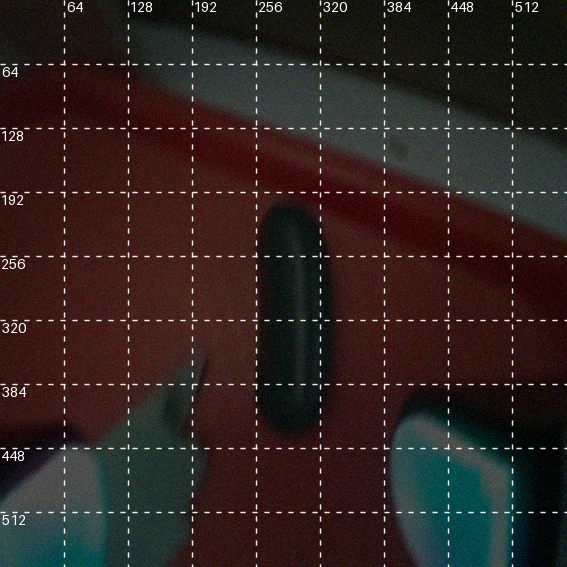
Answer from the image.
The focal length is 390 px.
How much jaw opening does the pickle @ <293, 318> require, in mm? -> 24 millimeters
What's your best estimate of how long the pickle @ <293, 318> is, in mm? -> 75 millimeters
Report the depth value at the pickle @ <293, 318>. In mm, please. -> 126 millimeters
